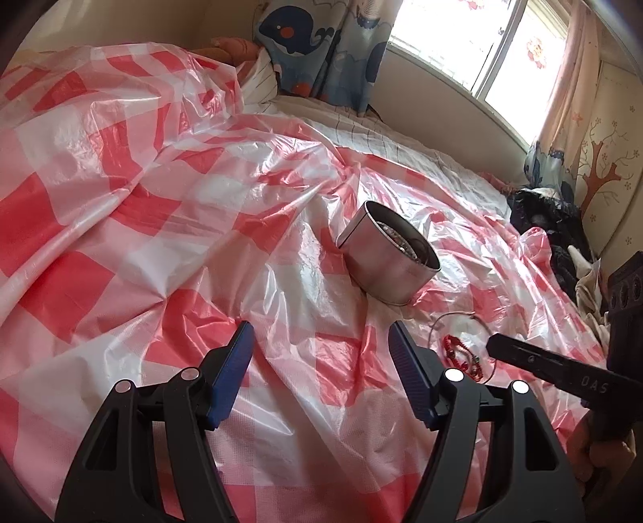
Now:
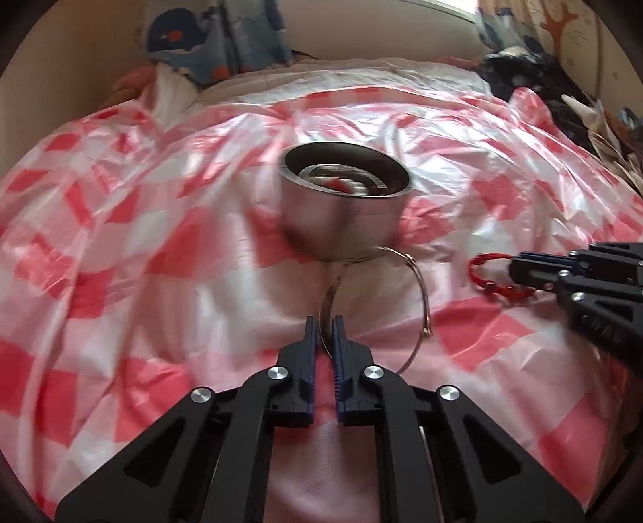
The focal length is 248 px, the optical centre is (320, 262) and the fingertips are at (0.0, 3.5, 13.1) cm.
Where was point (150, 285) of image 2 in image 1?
[236, 242]
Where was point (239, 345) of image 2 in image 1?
[300, 323]
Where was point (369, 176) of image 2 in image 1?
[410, 248]
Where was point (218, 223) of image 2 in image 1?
[297, 224]
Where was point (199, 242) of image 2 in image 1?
[284, 232]
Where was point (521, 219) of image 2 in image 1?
[494, 324]
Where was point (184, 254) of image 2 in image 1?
[272, 234]
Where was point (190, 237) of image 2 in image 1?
[280, 223]
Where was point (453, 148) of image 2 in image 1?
[465, 255]
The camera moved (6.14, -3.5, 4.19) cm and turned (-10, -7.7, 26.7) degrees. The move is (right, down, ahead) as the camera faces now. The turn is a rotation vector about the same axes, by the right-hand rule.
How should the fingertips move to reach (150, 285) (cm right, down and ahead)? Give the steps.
Match in image 1: (236, 242)
Lens distortion: too large to triangulate
Depth by eye: about 12.7 cm
Right of the camera: about -10.5 cm
Down from the camera: about 1.4 cm
From the fingertips = (right, down, depth) - fingertips = (-10.5, 1.4, 12.7) - (0.0, 3.5, 13.1) = (-10.5, -2.1, -0.4) cm
Between the fingers? no
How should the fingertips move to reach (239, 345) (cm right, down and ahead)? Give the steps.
Match in image 1: (300, 323)
Lens distortion: small
Without the rotation = (300, 323) rotated by (10, 7.7, -26.7) degrees = (351, 275)
Disparity in x = 351 - 239 = 112 px
Pixels from centre = 351 - 320 = 31 px
Depth = (focal length * move right - pixels from centre * move ahead) / disparity = (248 * 6.14 - 31 * 4.19) / 112 = (1522.72 - 129.89) / 112 = 1392.83 / 112 = 12.4 cm
Right of the camera: about -4.4 cm
Down from the camera: about 4.5 cm
From the fingertips = (right, down, depth) - fingertips = (-4.4, 4.5, 12.4) - (0.0, 3.5, 13.1) = (-4.4, 1.0, -0.7) cm
Between the fingers? maybe
